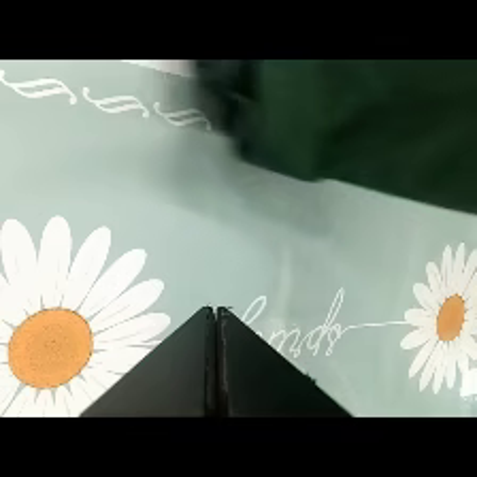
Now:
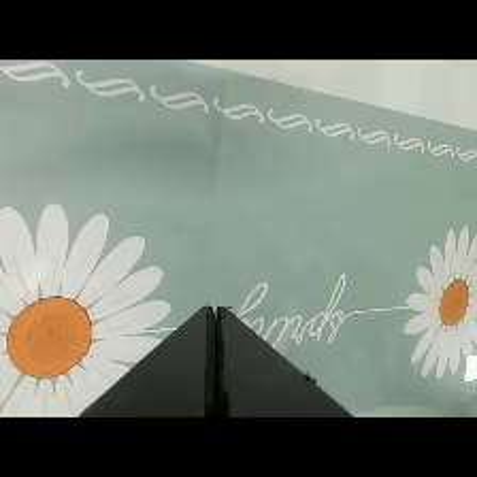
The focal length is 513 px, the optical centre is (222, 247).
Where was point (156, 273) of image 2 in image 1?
[156, 286]
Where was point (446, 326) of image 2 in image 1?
[442, 341]
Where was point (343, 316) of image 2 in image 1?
[341, 330]
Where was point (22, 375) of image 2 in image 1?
[22, 386]
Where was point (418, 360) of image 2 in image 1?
[414, 375]
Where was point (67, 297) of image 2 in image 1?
[68, 308]
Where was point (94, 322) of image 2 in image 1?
[95, 333]
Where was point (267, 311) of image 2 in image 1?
[265, 325]
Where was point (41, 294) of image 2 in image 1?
[43, 305]
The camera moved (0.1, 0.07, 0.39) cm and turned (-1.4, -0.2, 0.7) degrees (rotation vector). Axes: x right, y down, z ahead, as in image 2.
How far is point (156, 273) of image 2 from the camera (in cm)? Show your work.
Same point in image 1: (156, 286)
Lens distortion: small
Without the rotation = (156, 286) rotated by (1.4, 0.2, -0.7) degrees = (158, 274)
Shift in x = 158 − 156 = 2 px, too small to triangulate
Depth by eye ≈ 25.5 cm
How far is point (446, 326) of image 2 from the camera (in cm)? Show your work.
Same point in image 1: (442, 341)
Lens distortion: small
Without the rotation = (442, 341) rotated by (1.4, 0.2, -0.7) degrees = (444, 326)
Shift in x = 444 − 446 = -2 px, too small to triangulate
Depth by eye ≈ 40.4 cm
